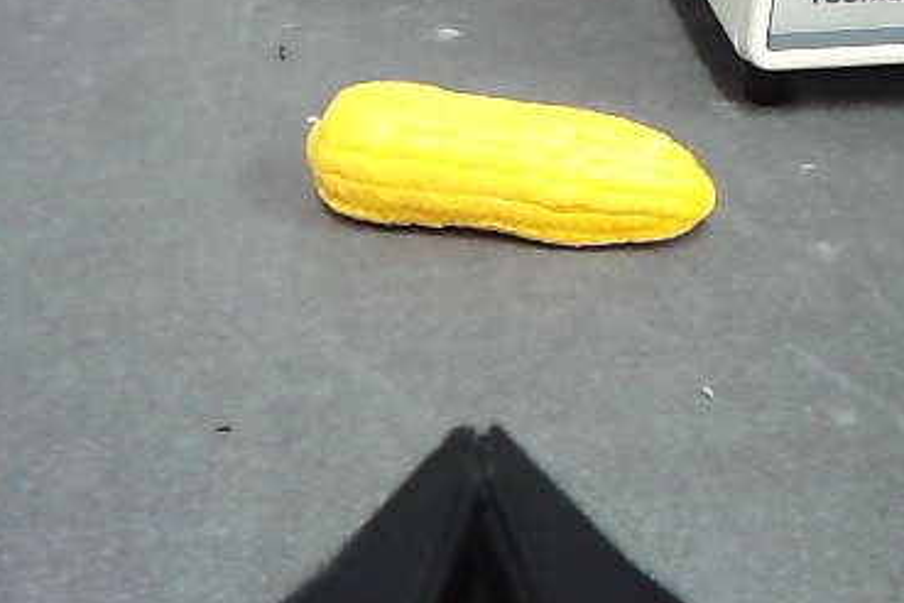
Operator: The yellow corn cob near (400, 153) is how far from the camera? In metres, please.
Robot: 0.355m
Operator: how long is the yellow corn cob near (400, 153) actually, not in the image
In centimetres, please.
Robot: 13.4cm
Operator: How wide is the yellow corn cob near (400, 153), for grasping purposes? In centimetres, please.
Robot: 4.3cm
